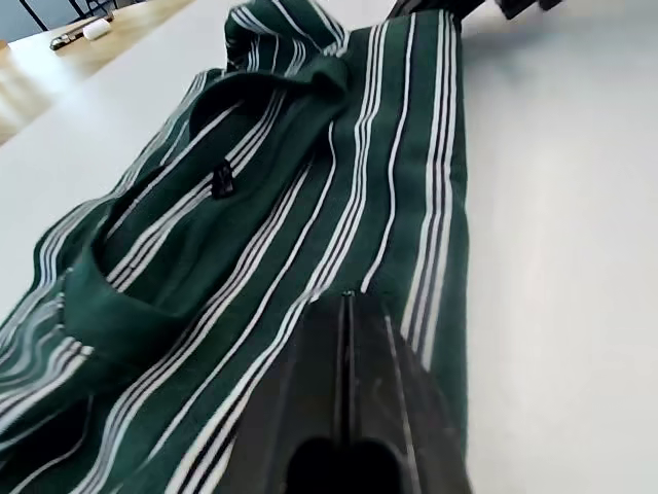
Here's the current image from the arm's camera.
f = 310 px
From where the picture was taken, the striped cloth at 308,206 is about 15cm away.
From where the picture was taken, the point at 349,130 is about 17cm away.
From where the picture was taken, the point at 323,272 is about 13cm away.
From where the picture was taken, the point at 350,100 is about 18cm away.
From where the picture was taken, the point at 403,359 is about 7cm away.
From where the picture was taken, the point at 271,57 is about 22cm away.
